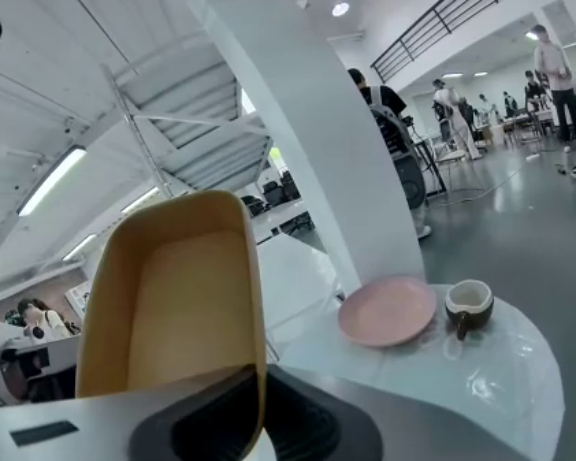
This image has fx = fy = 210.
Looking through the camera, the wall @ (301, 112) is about 536 mm away.
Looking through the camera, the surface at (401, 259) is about 635 mm away.
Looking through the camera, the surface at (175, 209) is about 149 mm away.
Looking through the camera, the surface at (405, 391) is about 283 mm away.
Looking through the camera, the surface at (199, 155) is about 882 mm away.
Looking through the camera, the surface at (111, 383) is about 95 mm away.
